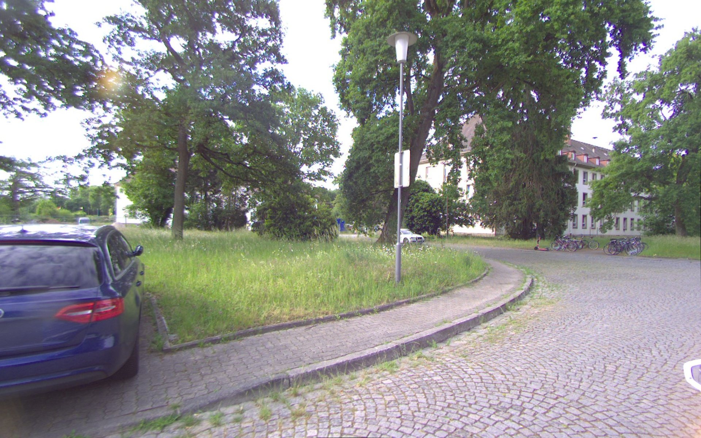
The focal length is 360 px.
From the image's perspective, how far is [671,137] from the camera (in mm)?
35301

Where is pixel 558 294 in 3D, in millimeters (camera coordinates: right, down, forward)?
(4700, 1596, 8238)

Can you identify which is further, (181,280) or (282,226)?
(282,226)

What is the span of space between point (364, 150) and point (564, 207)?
2685cm

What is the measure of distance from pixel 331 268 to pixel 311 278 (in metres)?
0.89

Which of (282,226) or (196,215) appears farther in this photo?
(196,215)

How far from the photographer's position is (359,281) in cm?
706

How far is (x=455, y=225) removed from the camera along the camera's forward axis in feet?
173

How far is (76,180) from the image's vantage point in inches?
642

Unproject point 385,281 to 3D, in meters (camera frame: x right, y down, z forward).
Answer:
(0.68, 1.23, 7.69)

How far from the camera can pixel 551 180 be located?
34.2 meters

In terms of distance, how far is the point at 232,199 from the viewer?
42007 mm

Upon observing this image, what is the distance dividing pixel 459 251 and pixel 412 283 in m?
5.01

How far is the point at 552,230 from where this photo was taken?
110 ft

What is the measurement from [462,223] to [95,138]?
43.9 m

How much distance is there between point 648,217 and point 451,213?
2740cm

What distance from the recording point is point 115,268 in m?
3.41

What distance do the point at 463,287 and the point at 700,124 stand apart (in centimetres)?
4183

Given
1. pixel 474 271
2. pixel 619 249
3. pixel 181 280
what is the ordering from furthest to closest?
pixel 619 249
pixel 474 271
pixel 181 280

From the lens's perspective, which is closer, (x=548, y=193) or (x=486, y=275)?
(x=486, y=275)

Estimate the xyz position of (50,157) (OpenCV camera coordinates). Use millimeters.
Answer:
(-14931, -3020, 17740)

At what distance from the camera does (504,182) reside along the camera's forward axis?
34463mm

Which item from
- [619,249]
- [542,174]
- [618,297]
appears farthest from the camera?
[542,174]
